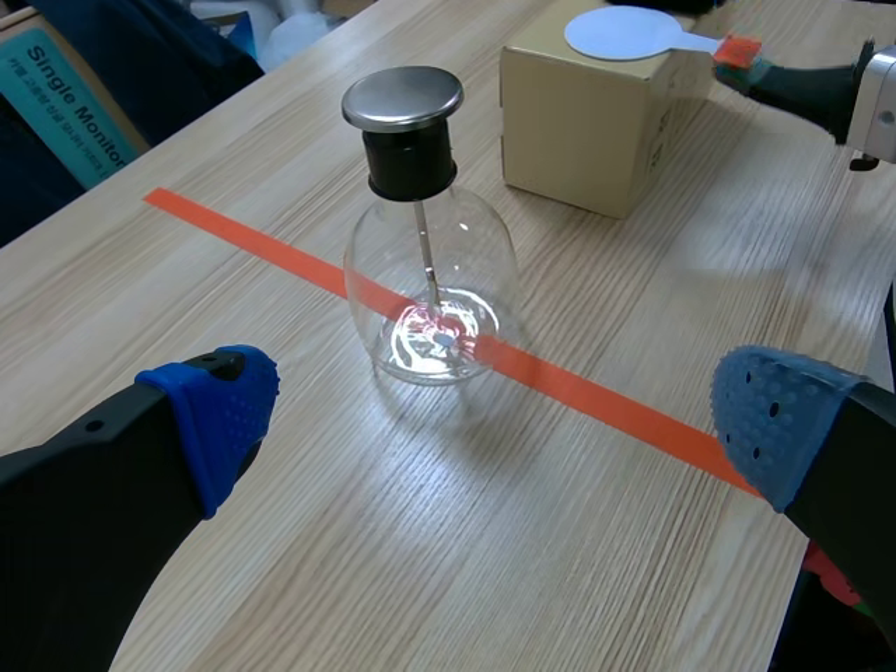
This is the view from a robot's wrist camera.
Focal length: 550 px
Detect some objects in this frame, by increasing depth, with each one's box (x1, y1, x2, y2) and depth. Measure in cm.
- clear glass bottle: [343, 67, 518, 385], 25.9 cm
- orange tape strip: [144, 189, 757, 496], 28.0 cm
- beige cardboard box: [500, 0, 732, 218], 34.7 cm
- beige cardboard box: [0, 8, 148, 189], 48.9 cm
- dark blue fabric: [0, 0, 262, 245], 54.9 cm

